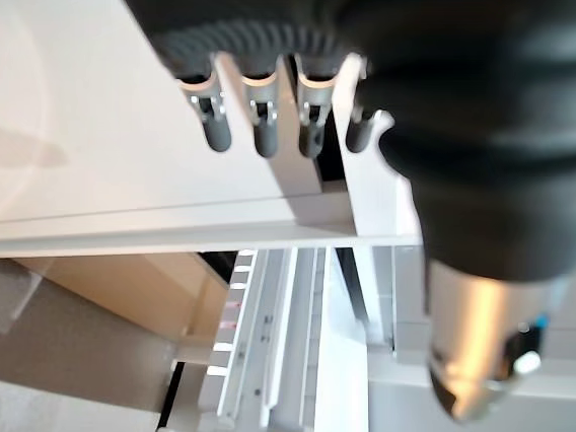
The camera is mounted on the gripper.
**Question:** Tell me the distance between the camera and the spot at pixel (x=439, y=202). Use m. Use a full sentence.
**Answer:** In this image, the depth of the spot at pixel (x=439, y=202) is roughly 0.064 m.

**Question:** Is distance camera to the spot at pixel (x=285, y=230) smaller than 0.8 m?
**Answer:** yes

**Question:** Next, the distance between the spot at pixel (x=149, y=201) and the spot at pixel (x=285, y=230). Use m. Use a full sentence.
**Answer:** The real-world distance between the spot at pixel (x=149, y=201) and the spot at pixel (x=285, y=230) is approximately 0.165 m.

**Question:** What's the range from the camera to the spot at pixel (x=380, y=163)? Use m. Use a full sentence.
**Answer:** From the viewpoint of this photo, the spot at pixel (x=380, y=163) is 0.194 m away.

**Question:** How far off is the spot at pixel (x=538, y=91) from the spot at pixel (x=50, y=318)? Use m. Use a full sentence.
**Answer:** The 3D distance between the spot at pixel (x=50, y=318) and the spot at pixel (x=538, y=91) comes to 1.129 m.

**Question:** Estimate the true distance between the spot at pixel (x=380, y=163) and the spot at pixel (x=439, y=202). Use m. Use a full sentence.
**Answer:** The Euclidean distance from the spot at pixel (x=380, y=163) to the spot at pixel (x=439, y=202) measures 0.136 m.

